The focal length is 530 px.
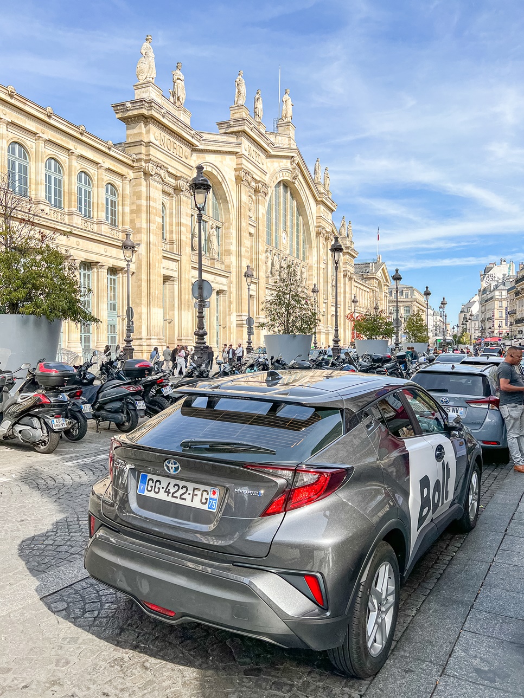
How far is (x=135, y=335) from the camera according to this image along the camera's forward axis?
103ft

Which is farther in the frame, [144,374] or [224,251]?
[224,251]

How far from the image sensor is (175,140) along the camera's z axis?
34.3 m

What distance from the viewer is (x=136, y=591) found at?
104 inches

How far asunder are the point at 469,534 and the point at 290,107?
6337cm

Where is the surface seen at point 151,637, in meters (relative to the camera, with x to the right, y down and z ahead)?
(-0.62, 1.62, 3.00)

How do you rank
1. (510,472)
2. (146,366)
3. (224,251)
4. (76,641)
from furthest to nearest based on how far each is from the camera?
(224,251) > (146,366) > (510,472) > (76,641)

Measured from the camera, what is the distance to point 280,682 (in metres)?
2.62

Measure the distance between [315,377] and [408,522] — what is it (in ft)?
3.62

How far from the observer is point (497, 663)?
2.77 metres

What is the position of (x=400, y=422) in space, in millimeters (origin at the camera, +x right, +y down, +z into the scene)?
(886, 475, 3432)

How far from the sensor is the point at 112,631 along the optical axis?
120 inches

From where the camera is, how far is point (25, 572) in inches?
150

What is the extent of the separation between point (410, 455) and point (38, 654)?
235cm

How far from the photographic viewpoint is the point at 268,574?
2.36 metres

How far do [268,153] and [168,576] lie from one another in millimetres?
51810

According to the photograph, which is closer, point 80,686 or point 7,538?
point 80,686

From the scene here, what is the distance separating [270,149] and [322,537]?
171 ft

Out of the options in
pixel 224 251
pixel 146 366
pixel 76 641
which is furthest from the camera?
pixel 224 251

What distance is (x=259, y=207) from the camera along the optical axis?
157 feet

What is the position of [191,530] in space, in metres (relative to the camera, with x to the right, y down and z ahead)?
(-0.34, 0.88, 2.57)

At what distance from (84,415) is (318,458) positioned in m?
7.18

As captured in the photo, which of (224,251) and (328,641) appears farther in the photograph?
(224,251)
